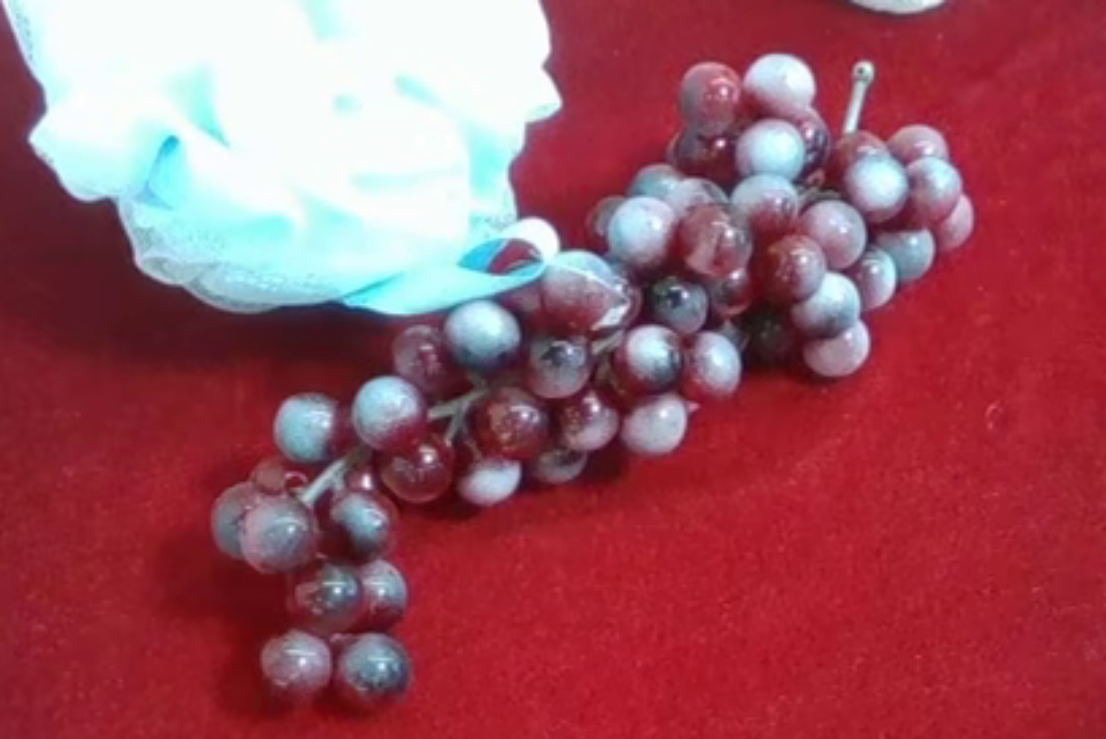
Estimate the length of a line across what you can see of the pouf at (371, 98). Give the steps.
Physical size ≈ 13.3 cm
Edges: (44, 98), (558, 98)
Size in pixels = 558 − 44 = 514 px
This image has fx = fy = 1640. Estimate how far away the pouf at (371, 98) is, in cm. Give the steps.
Distance = focal length × physical size / size in pixels = 1640 × 13.3 / 514 = 42.4 cm
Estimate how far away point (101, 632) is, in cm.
41.1
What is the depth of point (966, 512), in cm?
44.7
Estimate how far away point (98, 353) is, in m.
0.460
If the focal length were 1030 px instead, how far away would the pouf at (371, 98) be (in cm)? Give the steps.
Distance = focal length × physical size / size in pixels = 1030 × 13.3 / 514 = 26.7 cm
